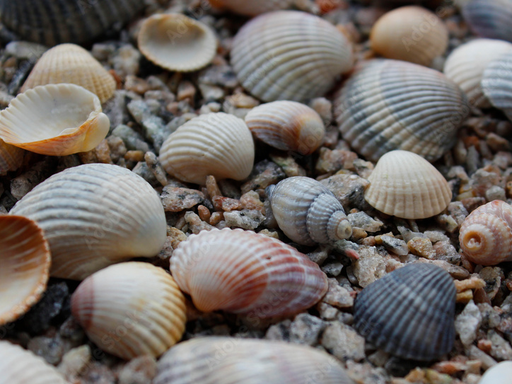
Query: What's the minimum gripper opening that fits around the tan shell @ 407,187?
Result: 0.016 m.
Query: What's the minimum gripper opening that fits around the dark gray shell @ 409,312?
Result: 0.017 m.
Query: In this picture, how far from the camera is the tan shell @ 407,187?
[A] 0.133 m
[B] 0.353 m
[C] 0.217 m
[D] 0.574 m
Result: A
